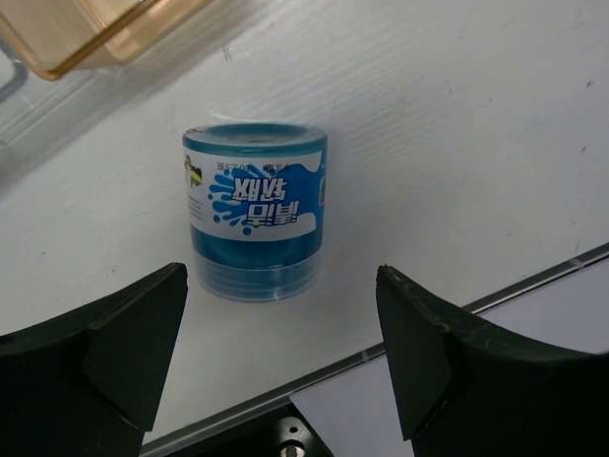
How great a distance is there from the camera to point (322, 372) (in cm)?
27.3

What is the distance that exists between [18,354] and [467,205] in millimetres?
221

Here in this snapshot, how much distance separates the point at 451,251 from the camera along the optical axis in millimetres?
239

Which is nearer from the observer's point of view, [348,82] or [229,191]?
[229,191]

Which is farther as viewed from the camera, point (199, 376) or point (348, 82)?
point (199, 376)

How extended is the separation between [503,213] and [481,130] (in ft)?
0.175

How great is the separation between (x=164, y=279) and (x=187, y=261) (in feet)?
0.358

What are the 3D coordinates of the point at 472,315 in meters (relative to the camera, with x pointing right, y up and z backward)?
(0.042, -0.022, -0.097)

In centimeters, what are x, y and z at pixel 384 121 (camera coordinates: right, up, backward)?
(4.2, 5.6, -20.5)

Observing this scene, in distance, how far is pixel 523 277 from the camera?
0.819 ft

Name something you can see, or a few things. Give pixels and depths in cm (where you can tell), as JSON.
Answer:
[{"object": "clear bin", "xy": [12, 117]}, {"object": "amber bin", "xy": [114, 18]}, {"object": "small blue-white round tub", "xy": [254, 211], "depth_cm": 15.5}]

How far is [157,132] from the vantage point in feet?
0.658

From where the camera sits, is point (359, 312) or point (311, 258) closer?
point (311, 258)

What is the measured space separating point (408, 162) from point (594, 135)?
0.338ft

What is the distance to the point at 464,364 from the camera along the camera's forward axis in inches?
2.84

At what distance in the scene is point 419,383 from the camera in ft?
0.321

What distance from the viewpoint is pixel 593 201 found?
9.08 inches

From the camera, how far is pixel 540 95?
0.669ft
